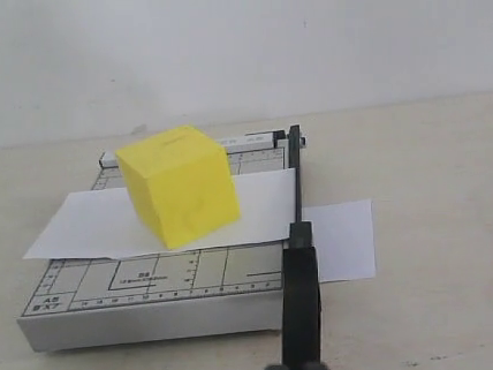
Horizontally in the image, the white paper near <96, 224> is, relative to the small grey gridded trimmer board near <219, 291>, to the left.
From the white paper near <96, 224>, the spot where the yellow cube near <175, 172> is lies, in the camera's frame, 3.0 in right, 1.3 in up and 2.6 in back.
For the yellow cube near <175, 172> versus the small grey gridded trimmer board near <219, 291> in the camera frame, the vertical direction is up.
